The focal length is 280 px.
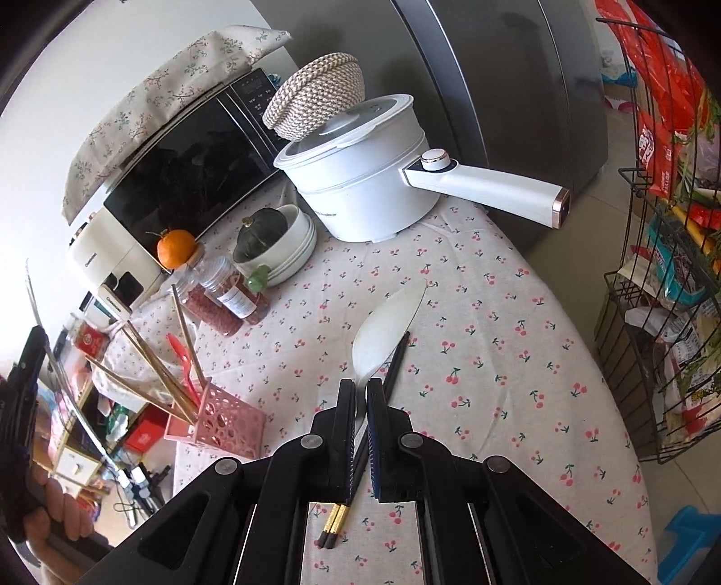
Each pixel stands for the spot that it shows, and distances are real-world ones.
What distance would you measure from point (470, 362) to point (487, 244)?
0.550 ft

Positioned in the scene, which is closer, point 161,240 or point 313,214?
point 161,240

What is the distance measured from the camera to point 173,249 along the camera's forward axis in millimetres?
418

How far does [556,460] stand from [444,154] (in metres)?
0.330

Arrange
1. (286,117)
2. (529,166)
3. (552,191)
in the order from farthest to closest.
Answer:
1. (529,166)
2. (286,117)
3. (552,191)

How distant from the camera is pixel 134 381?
595 millimetres

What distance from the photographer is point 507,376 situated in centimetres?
23.0

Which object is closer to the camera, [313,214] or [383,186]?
[383,186]

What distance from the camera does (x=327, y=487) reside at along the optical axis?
0.209ft

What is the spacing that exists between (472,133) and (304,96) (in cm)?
28.4

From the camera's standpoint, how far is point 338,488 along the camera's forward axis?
63 millimetres

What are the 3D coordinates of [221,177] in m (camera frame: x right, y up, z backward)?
(-0.304, 0.298, -0.486)

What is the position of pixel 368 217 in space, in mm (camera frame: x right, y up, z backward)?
(8, 140, -377)

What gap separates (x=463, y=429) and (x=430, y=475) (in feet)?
0.613

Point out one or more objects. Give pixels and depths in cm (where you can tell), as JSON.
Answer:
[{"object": "orange", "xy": [176, 248], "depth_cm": 41.9}, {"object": "red utensil", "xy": [180, 360]}, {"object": "white spoon", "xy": [383, 328], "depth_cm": 13.2}, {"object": "pink basket", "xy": [225, 423], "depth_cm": 26.6}, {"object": "white electric pot", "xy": [360, 189], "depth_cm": 33.8}]

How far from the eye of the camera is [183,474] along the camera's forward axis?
0.323 m

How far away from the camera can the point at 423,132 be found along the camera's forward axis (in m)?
0.339

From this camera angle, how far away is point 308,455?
0.070 metres
